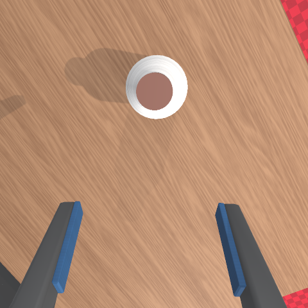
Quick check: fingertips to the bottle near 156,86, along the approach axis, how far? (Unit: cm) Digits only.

12.3

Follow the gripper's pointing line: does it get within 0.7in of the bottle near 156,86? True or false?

true

